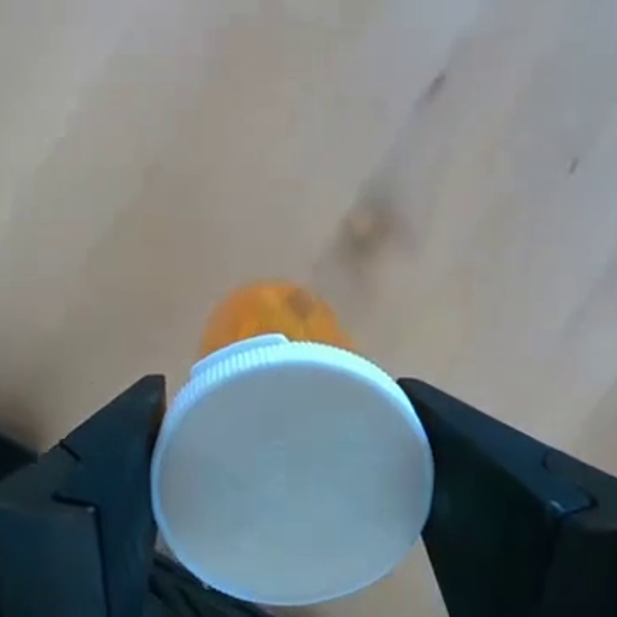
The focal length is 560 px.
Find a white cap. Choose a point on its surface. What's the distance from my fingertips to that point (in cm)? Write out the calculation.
Where the fingertips would meet: at (286, 410), depth ≈ 11.0 cm
White cap: at (292, 468), depth ≈ 8.7 cm
Ahead = object depth − fingertip depth = 8.7 − 11.0 = -2.3 cm
Right of the fingertips ≈ -0.1 cm
Down from the fingertips ≈ 0.5 cm
Distance = √(ahead² + right² + down²) = √((-2.3)² + (-0.1)² + 0.5²) = 2.4 cm
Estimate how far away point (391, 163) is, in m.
0.289
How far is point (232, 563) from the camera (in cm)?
9.1
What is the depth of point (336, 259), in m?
0.294
